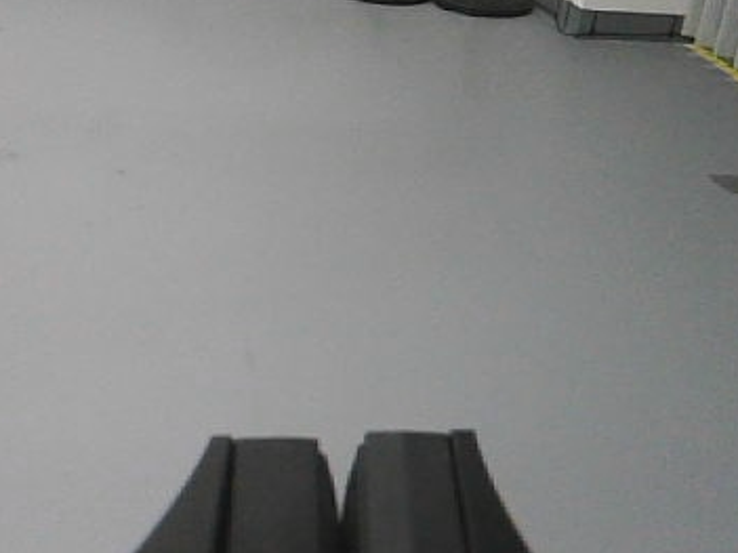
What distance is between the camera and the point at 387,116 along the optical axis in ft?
9.000

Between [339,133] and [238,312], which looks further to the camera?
[339,133]

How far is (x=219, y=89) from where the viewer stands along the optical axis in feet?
9.201

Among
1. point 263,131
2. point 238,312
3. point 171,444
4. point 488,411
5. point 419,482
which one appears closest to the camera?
point 419,482

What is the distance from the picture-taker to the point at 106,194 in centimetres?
218.0

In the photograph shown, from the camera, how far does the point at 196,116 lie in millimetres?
2615

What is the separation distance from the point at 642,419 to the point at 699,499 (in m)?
0.185

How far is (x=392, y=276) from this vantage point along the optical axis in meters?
1.982

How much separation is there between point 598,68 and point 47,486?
2.431 meters

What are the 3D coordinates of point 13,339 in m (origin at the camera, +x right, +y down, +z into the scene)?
(-0.576, 0.102, 1.675)

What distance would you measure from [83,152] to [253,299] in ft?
2.449

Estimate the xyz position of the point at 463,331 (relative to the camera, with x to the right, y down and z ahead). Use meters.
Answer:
(0.166, 0.096, 1.834)

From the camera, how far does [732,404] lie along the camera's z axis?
5.643 ft

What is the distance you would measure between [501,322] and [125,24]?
1.927 meters

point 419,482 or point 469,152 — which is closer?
point 419,482

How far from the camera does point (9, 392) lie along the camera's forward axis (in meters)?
1.554

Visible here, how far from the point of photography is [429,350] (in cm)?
176.8

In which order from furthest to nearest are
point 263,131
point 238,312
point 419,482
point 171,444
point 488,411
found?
point 263,131, point 238,312, point 488,411, point 171,444, point 419,482

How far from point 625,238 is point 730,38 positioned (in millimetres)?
1456

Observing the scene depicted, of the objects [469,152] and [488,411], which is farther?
[469,152]

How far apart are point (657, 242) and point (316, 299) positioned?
0.795 metres

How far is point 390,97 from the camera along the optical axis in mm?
2881

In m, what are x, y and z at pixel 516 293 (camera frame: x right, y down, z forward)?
(0.279, 0.032, 1.977)
